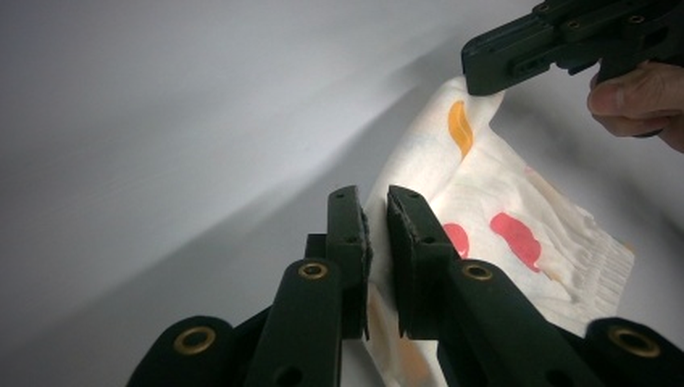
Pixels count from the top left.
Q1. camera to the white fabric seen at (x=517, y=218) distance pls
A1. The depth is 173 millimetres.

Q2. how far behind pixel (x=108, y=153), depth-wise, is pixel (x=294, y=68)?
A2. Depth difference is 58 millimetres.

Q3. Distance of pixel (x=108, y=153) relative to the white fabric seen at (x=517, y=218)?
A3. Around 175 millimetres, point to point.

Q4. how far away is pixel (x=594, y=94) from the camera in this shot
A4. Roughly 194 millimetres from the viewpoint.

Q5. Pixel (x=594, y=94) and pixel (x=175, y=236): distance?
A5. Roughly 222 millimetres in a straight line.

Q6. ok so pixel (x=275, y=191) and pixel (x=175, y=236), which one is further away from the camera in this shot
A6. The farther one is pixel (x=275, y=191).

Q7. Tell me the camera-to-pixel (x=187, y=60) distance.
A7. Looks like 142 millimetres.

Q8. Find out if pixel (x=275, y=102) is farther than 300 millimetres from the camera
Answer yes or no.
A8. no

